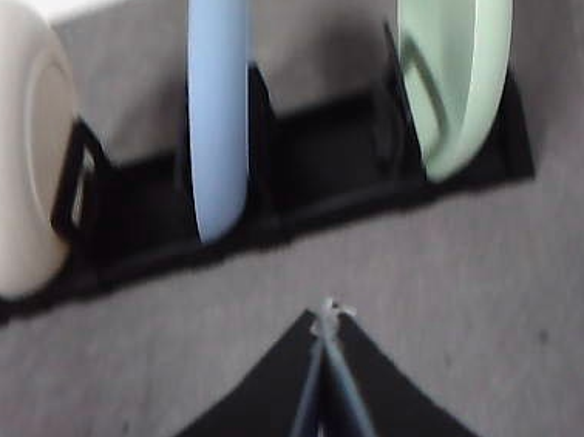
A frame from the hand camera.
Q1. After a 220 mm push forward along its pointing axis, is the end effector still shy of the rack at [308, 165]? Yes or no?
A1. Yes

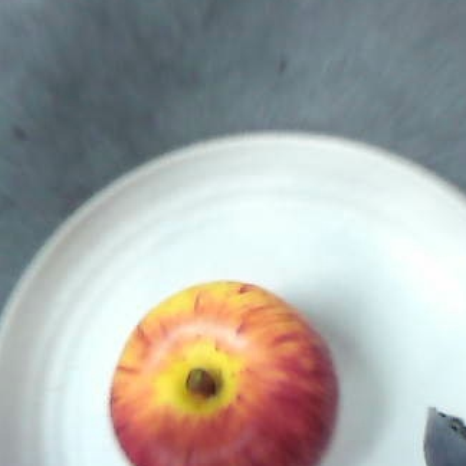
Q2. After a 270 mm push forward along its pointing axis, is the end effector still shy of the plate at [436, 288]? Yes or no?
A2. No

